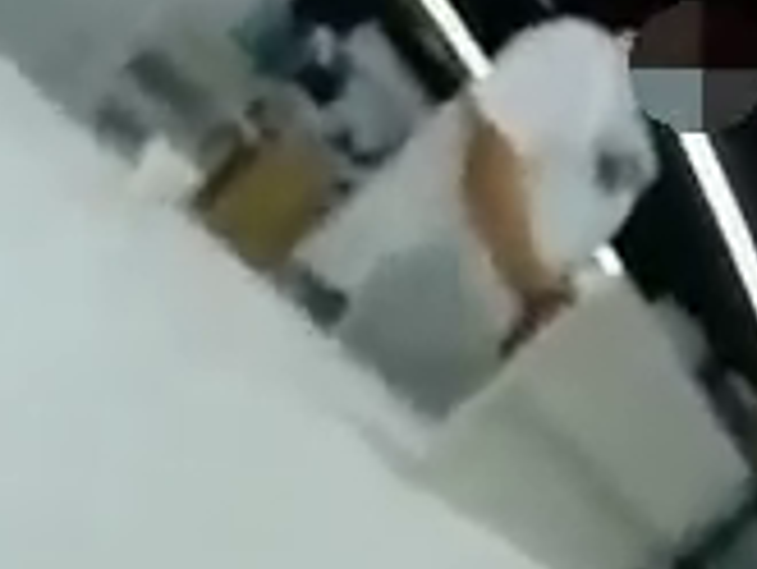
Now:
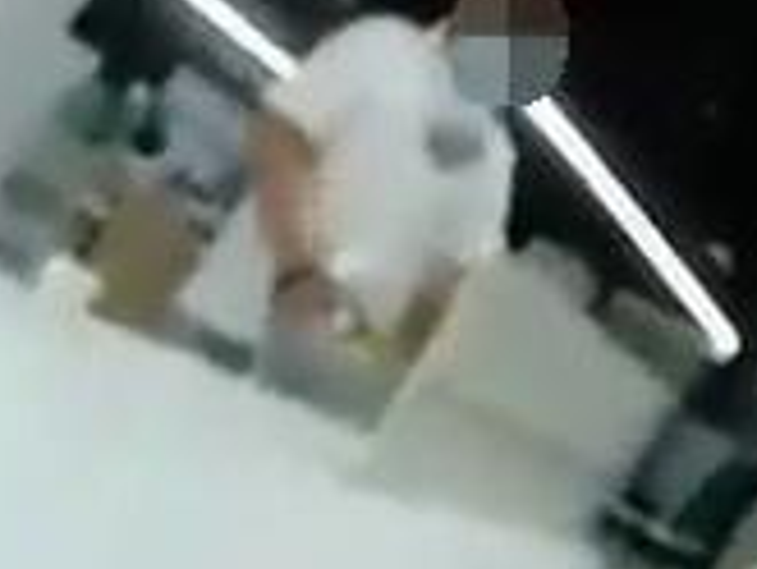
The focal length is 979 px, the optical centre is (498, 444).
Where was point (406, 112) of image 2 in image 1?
[586, 121]
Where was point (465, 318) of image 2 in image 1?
[567, 343]
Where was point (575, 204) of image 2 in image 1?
[707, 264]
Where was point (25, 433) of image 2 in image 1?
[43, 296]
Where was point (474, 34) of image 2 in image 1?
[666, 65]
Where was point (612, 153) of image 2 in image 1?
out of view
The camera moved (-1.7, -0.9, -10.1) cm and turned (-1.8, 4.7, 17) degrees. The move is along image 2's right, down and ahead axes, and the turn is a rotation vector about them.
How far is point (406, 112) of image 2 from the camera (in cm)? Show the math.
In image 1: (586, 121)
Lens distortion: too large to triangulate
Estimated depth ≈ 173.0 cm
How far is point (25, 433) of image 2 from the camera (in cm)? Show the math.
In image 1: (43, 296)
Lens distortion: too large to triangulate
Estimated depth ≈ 68.0 cm
